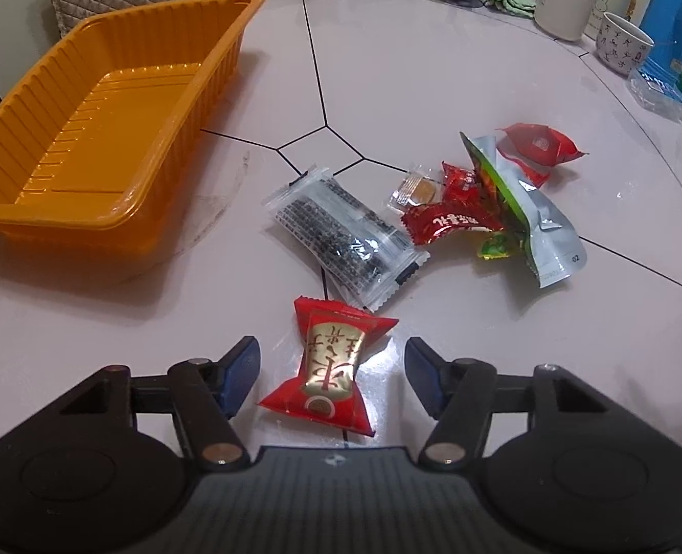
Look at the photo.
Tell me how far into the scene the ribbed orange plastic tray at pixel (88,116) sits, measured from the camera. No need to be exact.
11 inches

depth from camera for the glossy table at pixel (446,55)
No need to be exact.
13 inches

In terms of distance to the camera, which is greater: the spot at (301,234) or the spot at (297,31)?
the spot at (297,31)

